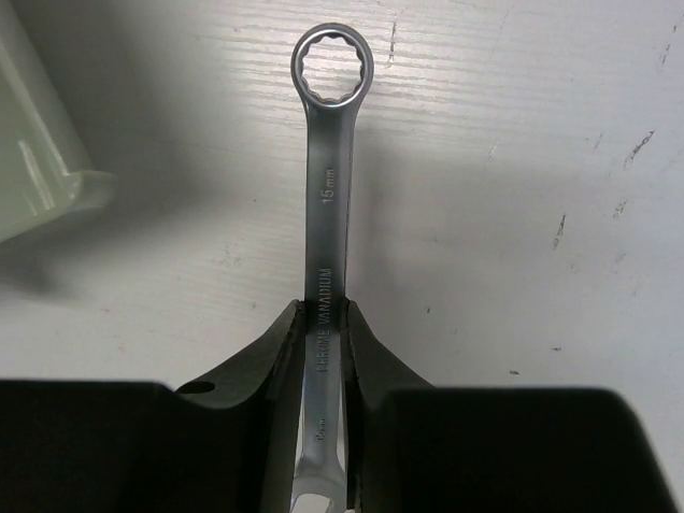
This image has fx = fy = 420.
1. Point (x=454, y=447) to point (x=3, y=309), how far? (Unit: inches)
10.3
2. Could you estimate how much farther point (x=3, y=309) is from the camera than point (x=154, y=23)? (Unit: inches)
1.7
3. What's the range from the camera to point (x=449, y=231)? (Unit: inches)
7.2
4. Quick one: depth of point (x=103, y=86)? (Unit: inches)
7.1
5. distance point (x=257, y=97) and point (x=103, y=86)
(Unit: inches)
2.7
6. What depth would a depth sensor at the camera report for point (x=257, y=97)? (Unit: inches)
6.9
7. Can you estimate how far point (x=25, y=30) is from point (x=449, y=231)? (Unit: inches)
7.8
8. Is point (x=25, y=30) less than 3 in from the camera? Answer yes or no.
no
